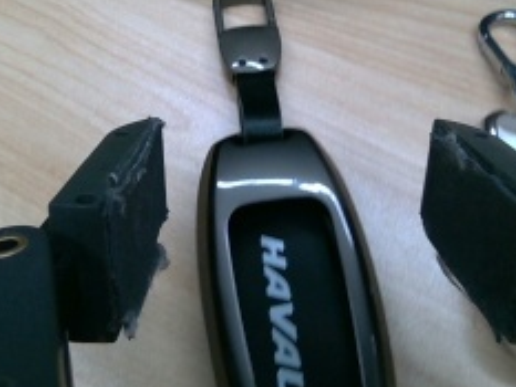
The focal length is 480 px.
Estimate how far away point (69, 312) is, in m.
0.071
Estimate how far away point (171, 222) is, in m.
0.134
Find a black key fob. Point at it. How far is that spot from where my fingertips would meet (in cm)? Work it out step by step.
Where the fingertips would meet: pixel (294, 164), depth ≈ 11.2 cm
Black key fob: pixel (293, 315), depth ≈ 10.4 cm
Ahead = object depth - fingertip depth = 10.4 - 11.2 = -0.8 cm
Right of the fingertips ≈ -0.1 cm
Down from the fingertips ≈ 3.2 cm
Distance = √(ahead² + right² + down²) = √((-0.8)² + (-0.1)² + 3.2²) = 3.3 cm
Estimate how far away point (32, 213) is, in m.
0.136
